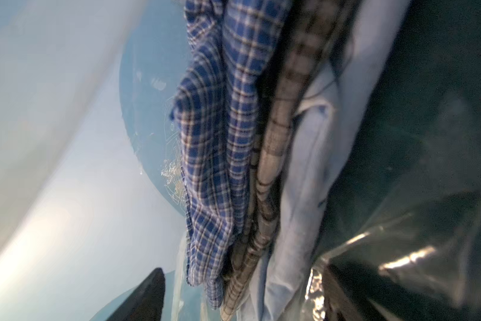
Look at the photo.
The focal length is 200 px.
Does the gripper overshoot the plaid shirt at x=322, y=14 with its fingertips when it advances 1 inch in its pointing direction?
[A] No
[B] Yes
B

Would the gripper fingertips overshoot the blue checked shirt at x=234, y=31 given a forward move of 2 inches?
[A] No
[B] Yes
B

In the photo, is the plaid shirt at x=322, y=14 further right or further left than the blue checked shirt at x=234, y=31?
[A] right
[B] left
A

